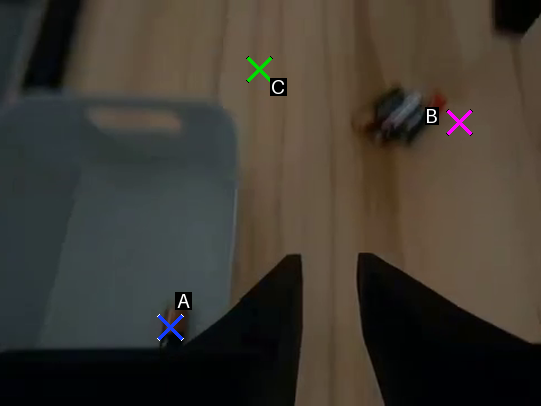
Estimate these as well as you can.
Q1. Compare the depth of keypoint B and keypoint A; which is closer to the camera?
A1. keypoint A

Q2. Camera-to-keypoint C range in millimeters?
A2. 315 millimetres

